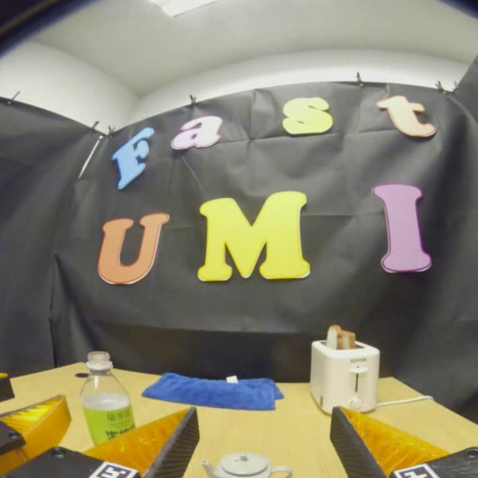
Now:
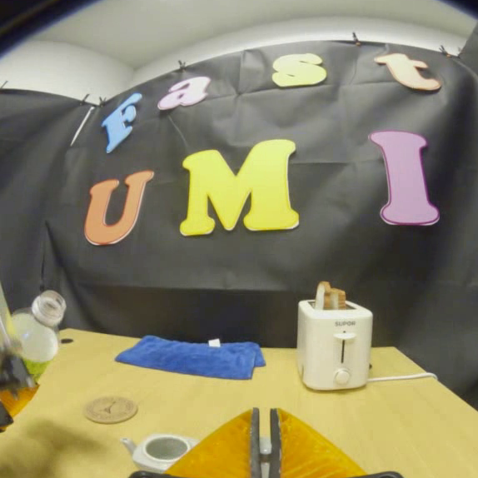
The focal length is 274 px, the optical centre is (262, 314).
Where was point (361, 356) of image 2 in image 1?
[371, 385]
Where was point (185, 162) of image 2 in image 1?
[202, 209]
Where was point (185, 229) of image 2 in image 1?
[203, 275]
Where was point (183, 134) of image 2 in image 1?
[198, 178]
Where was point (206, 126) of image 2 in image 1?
[222, 172]
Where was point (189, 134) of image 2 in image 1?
[204, 179]
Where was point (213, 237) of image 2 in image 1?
[230, 284]
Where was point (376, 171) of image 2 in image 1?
[378, 223]
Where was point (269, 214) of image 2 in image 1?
[283, 264]
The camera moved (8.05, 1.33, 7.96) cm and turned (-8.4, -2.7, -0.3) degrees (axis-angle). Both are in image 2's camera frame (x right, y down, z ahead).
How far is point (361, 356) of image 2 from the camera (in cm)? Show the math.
Same point in image 1: (371, 385)
Lens distortion: too large to triangulate
Estimated depth ~ 45.4 cm
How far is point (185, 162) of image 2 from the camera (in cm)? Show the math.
Same point in image 1: (202, 209)
Lens distortion: too large to triangulate
Estimated depth ~ 75.5 cm
